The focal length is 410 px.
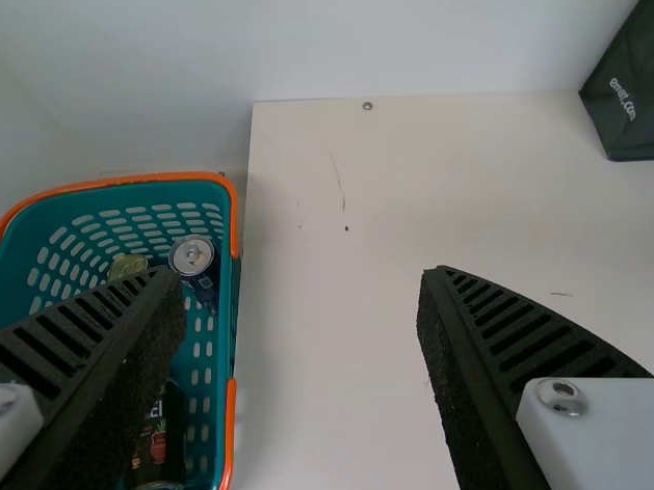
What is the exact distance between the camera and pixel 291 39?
0.510 metres

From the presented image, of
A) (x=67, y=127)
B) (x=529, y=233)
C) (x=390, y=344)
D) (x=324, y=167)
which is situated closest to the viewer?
(x=390, y=344)

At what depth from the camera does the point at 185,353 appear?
0.576 metres

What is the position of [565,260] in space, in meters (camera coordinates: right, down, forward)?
(0.279, 0.018, 0.470)

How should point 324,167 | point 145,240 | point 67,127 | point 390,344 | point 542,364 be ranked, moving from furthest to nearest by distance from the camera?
point 67,127 → point 145,240 → point 324,167 → point 390,344 → point 542,364

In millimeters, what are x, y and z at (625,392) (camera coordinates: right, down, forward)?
(48, 24, 65)

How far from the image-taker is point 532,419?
6.4cm

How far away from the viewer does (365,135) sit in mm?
562

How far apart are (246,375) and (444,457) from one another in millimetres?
211

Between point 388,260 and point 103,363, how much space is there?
41.6cm

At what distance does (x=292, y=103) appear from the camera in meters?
0.594

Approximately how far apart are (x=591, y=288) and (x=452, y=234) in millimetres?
163

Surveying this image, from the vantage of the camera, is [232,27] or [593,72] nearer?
[232,27]

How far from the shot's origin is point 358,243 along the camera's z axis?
0.490 m

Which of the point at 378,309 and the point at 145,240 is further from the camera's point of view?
the point at 145,240

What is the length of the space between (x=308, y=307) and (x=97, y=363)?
1.250 feet

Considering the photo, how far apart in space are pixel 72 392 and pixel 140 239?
554 millimetres

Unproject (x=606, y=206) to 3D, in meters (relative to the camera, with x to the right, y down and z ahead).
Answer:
(0.350, -0.049, 0.500)

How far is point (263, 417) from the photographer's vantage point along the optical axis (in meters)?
0.408

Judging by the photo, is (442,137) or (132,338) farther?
(442,137)

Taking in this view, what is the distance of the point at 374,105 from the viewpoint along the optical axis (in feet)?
1.922

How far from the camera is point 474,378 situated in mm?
78

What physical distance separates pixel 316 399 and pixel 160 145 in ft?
1.617
